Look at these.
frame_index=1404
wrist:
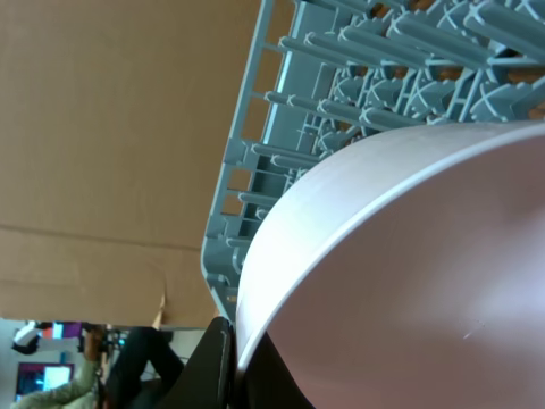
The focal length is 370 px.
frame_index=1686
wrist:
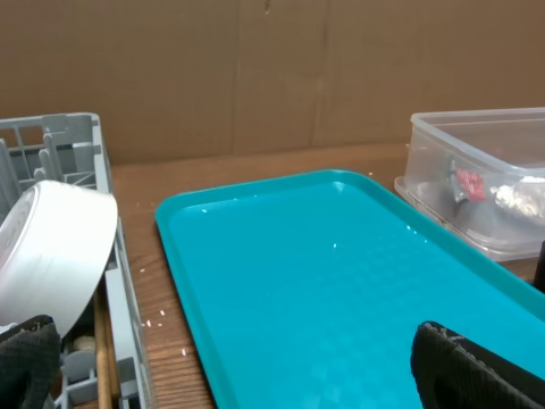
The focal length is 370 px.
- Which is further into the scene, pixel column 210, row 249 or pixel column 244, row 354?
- Pixel column 210, row 249.
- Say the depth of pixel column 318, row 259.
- About 394 mm.
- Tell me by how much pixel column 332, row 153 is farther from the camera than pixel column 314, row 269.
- About 279 mm.
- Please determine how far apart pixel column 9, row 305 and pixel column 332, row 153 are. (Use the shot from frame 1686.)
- About 544 mm.
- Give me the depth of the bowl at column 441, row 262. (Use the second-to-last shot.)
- About 153 mm.
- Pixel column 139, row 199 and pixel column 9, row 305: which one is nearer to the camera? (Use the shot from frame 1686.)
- Pixel column 9, row 305.
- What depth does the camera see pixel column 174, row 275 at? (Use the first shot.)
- About 562 mm.
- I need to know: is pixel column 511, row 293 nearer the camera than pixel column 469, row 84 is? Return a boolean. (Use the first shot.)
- True
